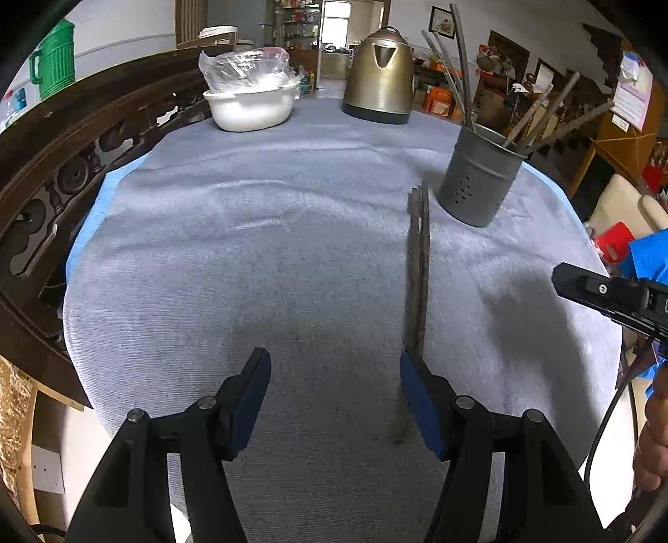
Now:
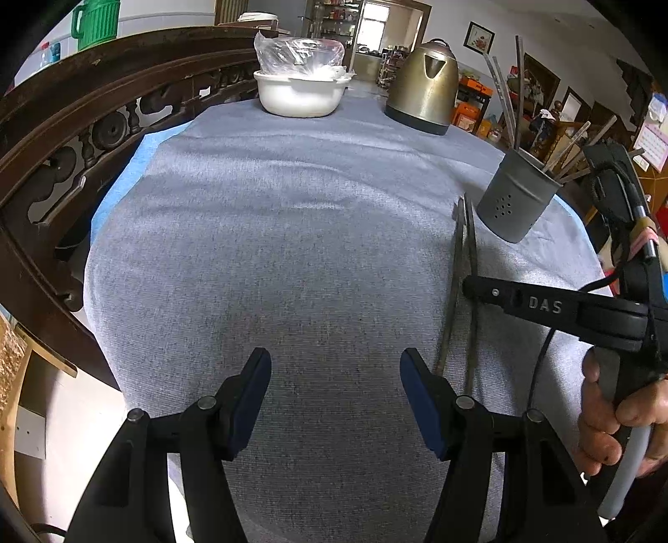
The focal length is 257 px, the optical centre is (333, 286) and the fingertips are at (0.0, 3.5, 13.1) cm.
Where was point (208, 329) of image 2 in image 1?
[161, 361]
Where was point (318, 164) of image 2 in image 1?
[263, 179]
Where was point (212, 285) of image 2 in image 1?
[163, 319]
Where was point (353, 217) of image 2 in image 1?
[294, 230]
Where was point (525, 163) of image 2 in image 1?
[482, 141]
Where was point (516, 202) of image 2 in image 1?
[476, 183]
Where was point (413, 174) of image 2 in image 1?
[365, 171]
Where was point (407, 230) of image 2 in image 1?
[353, 234]
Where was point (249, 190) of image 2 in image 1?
[196, 218]
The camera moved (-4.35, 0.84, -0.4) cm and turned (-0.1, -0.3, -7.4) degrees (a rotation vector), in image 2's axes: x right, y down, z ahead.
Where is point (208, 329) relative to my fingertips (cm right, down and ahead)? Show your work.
Same point in image 1: (161, 361)
Lens distortion: too large to triangulate
Depth by eye ≈ 14.3 cm
Right of the camera ≈ -7.6 cm
Down from the camera ≈ 2.6 cm
From the fingertips = (right, down, depth) - fingertips = (-7.6, 2.6, 14.3) - (0.0, 3.5, 13.1) = (-7.6, -0.9, 1.2) cm
Is that point where the fingertips would close? no
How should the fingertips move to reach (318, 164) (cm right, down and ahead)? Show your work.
Same point in image 1: (263, 179)
Lens distortion: too large to triangulate
Depth by eye ≈ 25.9 cm
Right of the camera ≈ -1.6 cm
Down from the camera ≈ -13.4 cm
From the fingertips = (right, down, depth) - fingertips = (-1.6, -13.4, 25.9) - (0.0, 3.5, 13.1) = (-1.6, -16.9, 12.8) cm
Is that point where the fingertips would close? no
